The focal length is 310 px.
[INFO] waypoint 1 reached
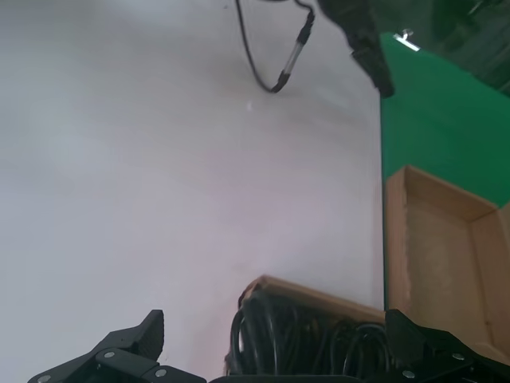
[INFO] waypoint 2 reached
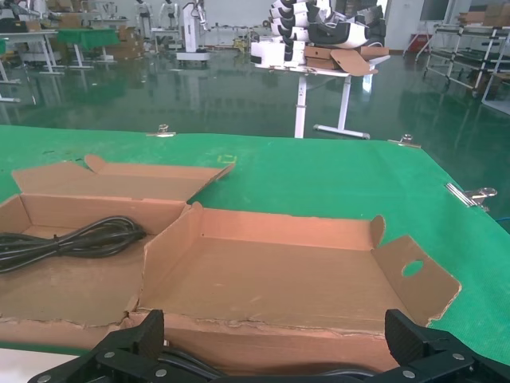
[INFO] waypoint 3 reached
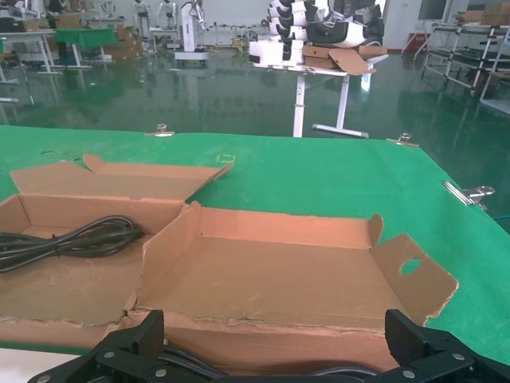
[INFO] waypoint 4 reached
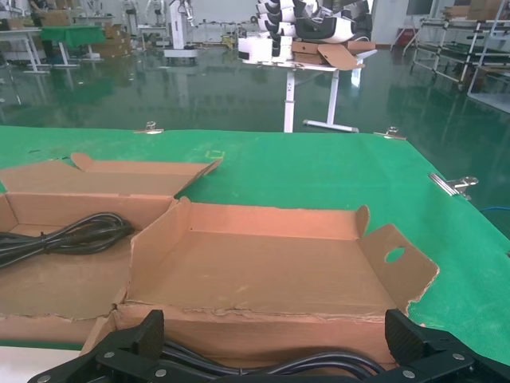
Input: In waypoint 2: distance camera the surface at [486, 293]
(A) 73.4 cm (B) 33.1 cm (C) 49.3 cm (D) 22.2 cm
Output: B
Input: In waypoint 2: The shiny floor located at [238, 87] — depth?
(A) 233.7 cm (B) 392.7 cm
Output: B
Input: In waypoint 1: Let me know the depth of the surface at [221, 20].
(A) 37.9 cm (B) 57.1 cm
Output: B
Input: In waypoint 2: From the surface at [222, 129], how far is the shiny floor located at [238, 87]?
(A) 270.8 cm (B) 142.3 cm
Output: B
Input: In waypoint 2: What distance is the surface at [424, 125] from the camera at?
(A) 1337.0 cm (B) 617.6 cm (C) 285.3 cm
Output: C
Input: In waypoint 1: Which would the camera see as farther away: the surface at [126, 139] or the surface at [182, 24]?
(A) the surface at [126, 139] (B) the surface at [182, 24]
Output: B
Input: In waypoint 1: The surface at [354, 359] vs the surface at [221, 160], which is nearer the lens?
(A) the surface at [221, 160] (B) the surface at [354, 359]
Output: B
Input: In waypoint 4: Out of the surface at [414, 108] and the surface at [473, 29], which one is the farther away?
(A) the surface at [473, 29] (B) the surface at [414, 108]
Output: A
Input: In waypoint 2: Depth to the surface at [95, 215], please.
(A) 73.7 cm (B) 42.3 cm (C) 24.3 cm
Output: B
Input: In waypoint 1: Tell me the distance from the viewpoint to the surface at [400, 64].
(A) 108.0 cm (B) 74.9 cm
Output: B
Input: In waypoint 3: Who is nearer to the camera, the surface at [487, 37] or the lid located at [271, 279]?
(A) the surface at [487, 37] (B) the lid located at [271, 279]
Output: B
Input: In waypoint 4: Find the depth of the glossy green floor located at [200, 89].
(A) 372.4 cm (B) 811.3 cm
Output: A
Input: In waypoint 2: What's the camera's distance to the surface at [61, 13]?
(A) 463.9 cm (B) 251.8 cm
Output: A
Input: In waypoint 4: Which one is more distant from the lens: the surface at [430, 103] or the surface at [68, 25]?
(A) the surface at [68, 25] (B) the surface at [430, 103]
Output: A
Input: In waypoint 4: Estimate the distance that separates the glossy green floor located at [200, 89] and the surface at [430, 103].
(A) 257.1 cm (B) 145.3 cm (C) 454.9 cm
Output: A
